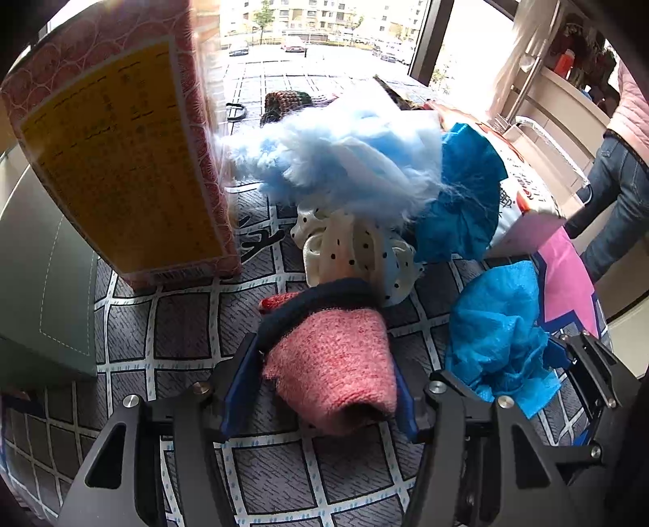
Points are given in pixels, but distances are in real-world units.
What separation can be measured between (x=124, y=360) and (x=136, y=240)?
8.6 cm

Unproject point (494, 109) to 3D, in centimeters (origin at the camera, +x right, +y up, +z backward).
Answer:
(90.2, 85.8, -81.2)

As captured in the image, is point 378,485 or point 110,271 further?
point 110,271

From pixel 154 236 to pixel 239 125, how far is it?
8.77 inches

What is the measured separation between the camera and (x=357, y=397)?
7.1 centimetres

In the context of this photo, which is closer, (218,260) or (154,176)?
(154,176)

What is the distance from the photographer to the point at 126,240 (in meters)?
0.101

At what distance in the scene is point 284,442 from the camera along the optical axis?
0.117 meters

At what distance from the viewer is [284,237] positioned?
174 millimetres

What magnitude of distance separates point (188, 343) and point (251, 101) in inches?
13.33

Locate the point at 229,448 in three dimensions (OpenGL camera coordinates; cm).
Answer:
(-5.0, -9.8, -11.1)

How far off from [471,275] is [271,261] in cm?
15.5

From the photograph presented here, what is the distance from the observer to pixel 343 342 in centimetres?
8.6

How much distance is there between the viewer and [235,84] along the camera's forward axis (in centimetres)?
33.0

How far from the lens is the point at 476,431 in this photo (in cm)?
6.1

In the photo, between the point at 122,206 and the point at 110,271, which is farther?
the point at 110,271

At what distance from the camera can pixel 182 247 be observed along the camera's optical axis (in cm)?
11.9

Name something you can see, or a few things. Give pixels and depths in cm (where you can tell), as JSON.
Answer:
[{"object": "grey-green case", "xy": [45, 284]}, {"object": "pink knit cloth", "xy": [333, 357]}, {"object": "person", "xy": [617, 162]}, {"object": "checked table cover", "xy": [183, 324], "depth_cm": 14.0}]
